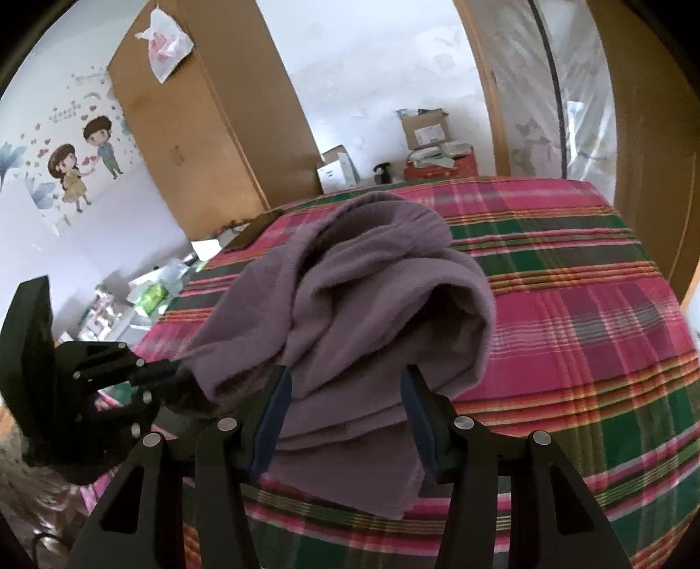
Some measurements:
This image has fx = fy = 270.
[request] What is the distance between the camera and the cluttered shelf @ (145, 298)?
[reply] 78.1cm.
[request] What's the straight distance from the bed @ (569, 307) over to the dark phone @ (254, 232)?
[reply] 55.7cm.
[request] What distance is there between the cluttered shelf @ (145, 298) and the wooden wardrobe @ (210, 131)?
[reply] 74.2cm.
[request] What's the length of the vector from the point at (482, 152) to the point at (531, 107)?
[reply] 50.3cm.
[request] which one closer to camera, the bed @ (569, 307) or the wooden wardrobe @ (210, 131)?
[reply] The bed.
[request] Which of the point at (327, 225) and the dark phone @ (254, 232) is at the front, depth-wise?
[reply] The point at (327, 225).
